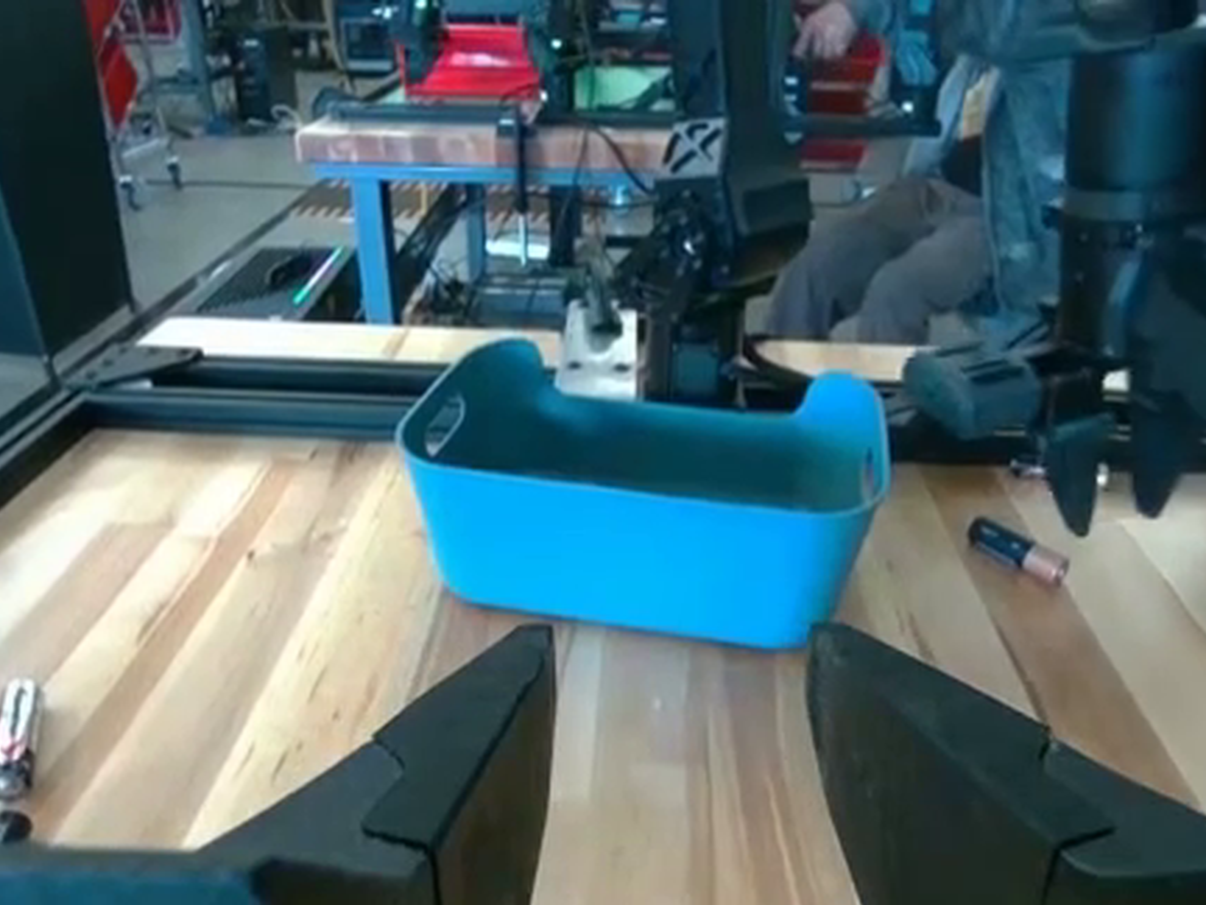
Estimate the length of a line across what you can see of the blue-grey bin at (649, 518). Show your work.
Actual span ≈ 18.2 cm
Opposite edges: (405, 467), (871, 519)
Apparent span = √((871 - 405)² + (519 - 467)²) = 469 px
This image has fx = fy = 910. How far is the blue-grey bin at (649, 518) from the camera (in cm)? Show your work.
Distance = focal length × actual span / apparent span = 910 × 18.2 / 469 = 35.3 cm
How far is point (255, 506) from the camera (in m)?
0.480
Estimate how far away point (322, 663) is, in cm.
37.7
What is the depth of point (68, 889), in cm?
3.5
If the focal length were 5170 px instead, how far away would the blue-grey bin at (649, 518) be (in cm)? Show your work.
Distance = focal length × actual span / apparent span = 5170 × 18.2 / 469 = 200.6 cm
